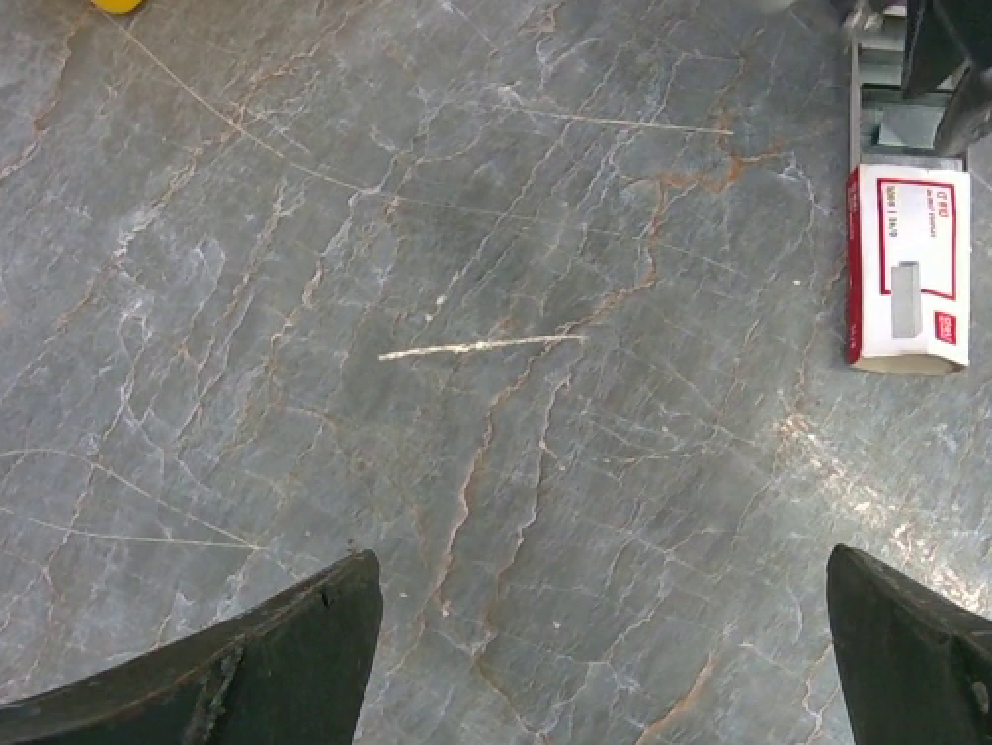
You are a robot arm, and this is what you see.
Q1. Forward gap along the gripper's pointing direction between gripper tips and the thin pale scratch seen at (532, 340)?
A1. About 12.2 cm

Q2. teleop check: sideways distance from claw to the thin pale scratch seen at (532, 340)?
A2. 2.4 cm to the left

